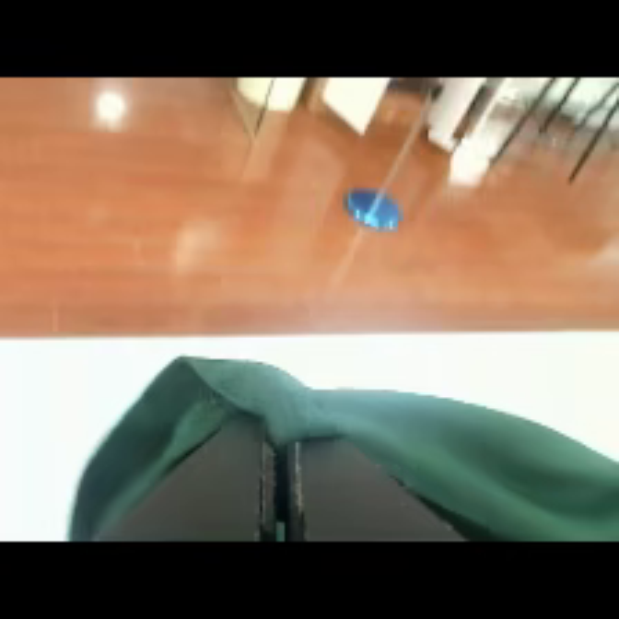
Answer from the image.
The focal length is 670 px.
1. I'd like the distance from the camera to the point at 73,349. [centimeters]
82.3 cm
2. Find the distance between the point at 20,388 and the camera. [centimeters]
76.3 cm
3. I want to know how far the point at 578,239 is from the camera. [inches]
118.6 in
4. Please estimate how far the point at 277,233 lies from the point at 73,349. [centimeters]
154.4 cm
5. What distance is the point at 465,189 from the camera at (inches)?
117.4 in
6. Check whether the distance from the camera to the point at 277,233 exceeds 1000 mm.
yes
